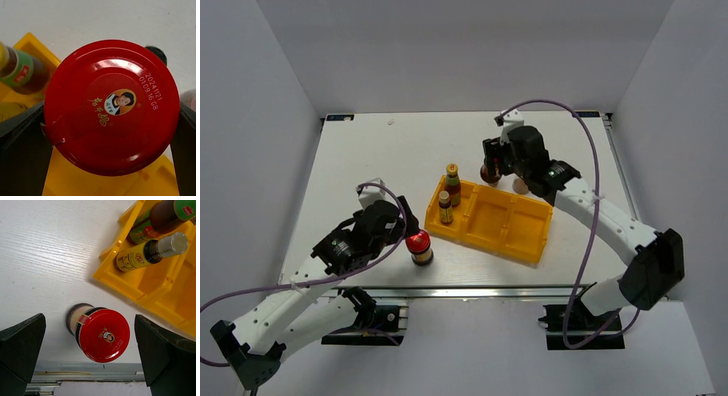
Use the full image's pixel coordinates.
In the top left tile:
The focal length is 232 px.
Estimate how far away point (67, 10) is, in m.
0.410
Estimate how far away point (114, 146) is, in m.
0.106
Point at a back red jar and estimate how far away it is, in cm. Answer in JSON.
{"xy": [111, 96], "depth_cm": 10.8}
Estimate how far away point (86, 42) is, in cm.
39.9
